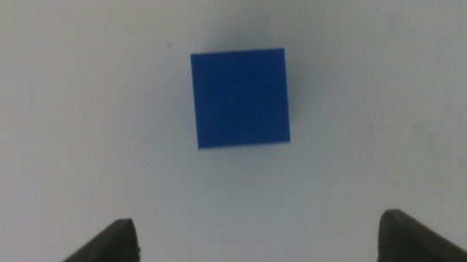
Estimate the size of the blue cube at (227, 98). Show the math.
Physical span ~ 4.9 cm
Edge pixels: (194, 101), (287, 94)
Apparent span = sqrt((287 - 194)**2 + (101 - 94)**2) = 93 px
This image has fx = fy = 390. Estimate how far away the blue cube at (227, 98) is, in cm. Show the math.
Distance = focal length * physical span / apparent span = 390 * 4.9 / 93 = 20.5 cm
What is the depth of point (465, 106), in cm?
26.9
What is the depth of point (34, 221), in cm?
26.1
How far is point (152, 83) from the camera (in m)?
0.258
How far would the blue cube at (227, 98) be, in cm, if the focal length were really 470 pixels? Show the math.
Distance = focal length * physical span / apparent span = 470 * 4.9 / 93 = 24.8 cm
